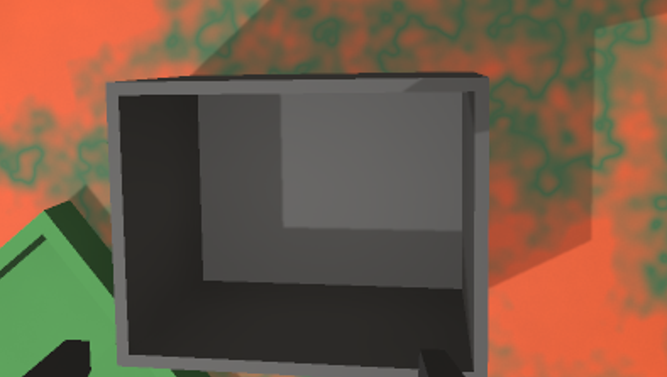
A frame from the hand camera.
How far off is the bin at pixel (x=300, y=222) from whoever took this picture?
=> roughly 29.6 centimetres
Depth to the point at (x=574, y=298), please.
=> roughly 29.1 centimetres
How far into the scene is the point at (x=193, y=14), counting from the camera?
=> roughly 29.0 centimetres
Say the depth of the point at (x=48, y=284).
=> roughly 31.4 centimetres
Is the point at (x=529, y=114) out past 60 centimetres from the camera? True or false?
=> false
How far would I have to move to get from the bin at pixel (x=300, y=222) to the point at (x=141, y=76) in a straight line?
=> roughly 8.6 centimetres
